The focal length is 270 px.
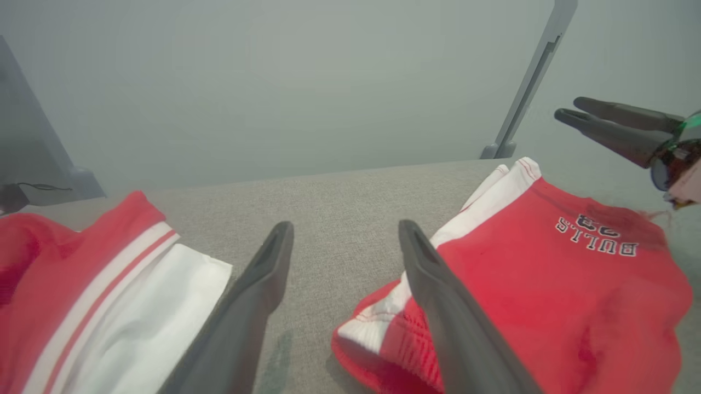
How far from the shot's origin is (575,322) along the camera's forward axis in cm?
14.5

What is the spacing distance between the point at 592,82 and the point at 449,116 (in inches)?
16.72

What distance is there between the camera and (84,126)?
0.444 metres

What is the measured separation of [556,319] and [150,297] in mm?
226

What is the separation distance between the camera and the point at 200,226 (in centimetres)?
22.4

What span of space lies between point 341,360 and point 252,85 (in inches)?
19.37

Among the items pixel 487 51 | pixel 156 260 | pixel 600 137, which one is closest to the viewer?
pixel 156 260

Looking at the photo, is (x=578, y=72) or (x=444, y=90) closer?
(x=444, y=90)

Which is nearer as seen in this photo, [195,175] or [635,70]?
[195,175]

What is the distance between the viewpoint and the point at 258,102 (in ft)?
1.642

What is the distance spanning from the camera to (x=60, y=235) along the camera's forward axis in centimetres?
18.5

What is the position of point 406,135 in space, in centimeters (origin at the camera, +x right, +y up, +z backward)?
(13.2, 17.3, -63.6)

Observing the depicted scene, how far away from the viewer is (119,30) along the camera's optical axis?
1.240 ft

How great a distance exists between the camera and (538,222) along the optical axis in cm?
22.7

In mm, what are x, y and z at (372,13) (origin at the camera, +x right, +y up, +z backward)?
(37, 339, -457)

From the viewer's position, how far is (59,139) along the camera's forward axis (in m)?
0.445

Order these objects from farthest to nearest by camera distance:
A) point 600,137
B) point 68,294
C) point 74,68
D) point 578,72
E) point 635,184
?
point 578,72
point 74,68
point 635,184
point 600,137
point 68,294

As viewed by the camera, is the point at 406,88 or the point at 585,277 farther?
the point at 406,88

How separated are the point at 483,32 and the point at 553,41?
195 millimetres

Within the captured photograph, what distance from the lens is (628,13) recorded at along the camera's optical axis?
22.75 inches

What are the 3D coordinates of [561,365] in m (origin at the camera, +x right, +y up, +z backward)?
(0.106, -0.078, -0.130)

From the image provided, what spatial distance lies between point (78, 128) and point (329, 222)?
52.1cm

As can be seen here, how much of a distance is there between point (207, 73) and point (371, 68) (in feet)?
0.966
